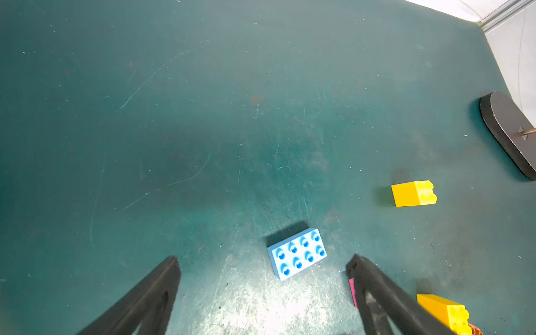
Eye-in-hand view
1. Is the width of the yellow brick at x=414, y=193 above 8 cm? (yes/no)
No
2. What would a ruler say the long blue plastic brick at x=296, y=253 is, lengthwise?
6.4 cm
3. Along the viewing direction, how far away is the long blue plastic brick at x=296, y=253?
20.7 cm
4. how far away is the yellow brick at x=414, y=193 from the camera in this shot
26.4 cm
